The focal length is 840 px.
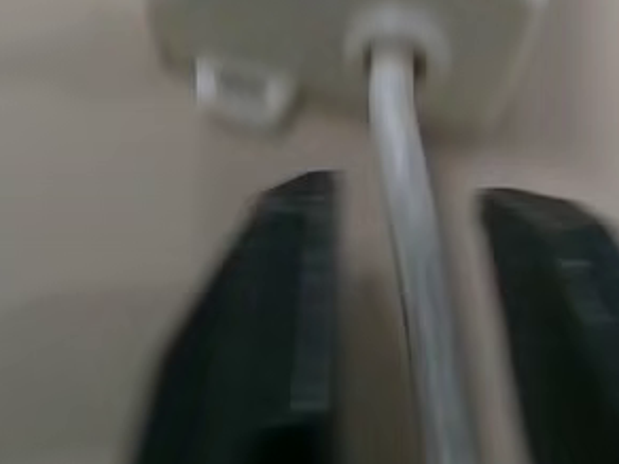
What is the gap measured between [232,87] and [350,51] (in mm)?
25

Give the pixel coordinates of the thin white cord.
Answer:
(410, 232)

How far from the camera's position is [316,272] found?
78 millimetres

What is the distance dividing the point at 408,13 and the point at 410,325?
0.048m

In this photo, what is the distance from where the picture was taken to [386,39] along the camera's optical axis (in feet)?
0.390

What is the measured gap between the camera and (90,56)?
140 mm

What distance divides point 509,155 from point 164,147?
5.7cm

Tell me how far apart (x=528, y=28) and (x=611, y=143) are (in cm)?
3.7

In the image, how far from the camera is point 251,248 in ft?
0.269

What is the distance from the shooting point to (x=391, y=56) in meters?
0.118

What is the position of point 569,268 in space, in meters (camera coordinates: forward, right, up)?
(0.078, 0.024, -0.003)

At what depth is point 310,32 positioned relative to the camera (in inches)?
4.62

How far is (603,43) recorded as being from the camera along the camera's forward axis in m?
0.158

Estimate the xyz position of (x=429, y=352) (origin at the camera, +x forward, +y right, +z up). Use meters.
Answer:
(0.096, 0.014, -0.013)

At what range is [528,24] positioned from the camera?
0.385 ft
